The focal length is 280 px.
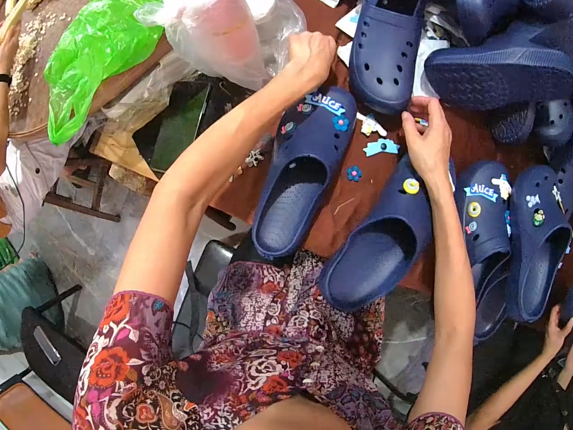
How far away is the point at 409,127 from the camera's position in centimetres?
36.7

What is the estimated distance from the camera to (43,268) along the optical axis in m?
1.193

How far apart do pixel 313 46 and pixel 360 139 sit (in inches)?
6.84

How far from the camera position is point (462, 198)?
40.7 centimetres

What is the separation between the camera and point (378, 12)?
34.0 cm

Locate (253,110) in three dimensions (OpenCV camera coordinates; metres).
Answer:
(-0.038, -0.123, 0.312)

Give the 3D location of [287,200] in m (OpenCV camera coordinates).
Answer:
(0.002, -0.022, 0.432)

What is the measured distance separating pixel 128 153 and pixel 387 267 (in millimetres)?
502

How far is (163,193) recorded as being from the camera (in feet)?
0.868

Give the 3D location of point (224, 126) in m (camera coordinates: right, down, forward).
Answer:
(-0.069, -0.100, 0.301)

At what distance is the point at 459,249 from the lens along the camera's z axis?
0.332 m

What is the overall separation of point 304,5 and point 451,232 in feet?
1.641

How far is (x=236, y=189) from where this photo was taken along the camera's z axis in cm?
45.9

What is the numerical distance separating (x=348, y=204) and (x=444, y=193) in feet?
0.539

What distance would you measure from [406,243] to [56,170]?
0.947m

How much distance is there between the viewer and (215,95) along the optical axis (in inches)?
16.72

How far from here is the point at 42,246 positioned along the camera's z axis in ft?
4.022

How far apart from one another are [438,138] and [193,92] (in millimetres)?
449
